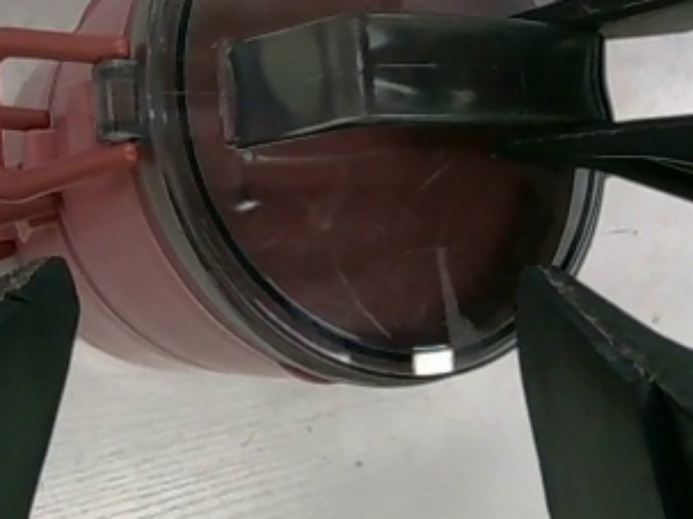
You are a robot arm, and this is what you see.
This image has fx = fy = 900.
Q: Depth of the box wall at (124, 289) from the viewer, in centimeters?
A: 24.7 cm
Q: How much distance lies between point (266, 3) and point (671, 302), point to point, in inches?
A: 14.6 in
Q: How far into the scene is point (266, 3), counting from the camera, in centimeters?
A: 20.9 cm
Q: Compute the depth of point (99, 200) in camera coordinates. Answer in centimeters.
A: 22.9 cm
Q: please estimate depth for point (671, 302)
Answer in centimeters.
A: 50.9 cm
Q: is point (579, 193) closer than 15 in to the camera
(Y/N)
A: Y
